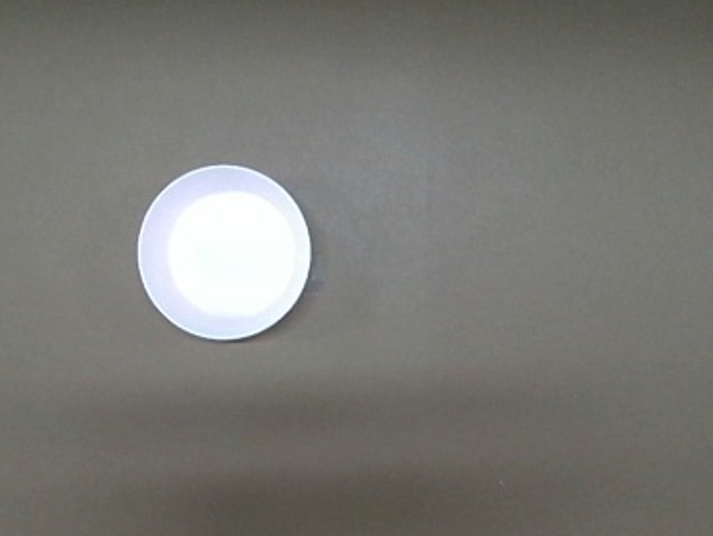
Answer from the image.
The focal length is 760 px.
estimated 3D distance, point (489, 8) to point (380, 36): 8.0cm
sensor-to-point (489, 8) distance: 56.7cm
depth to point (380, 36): 56.5cm
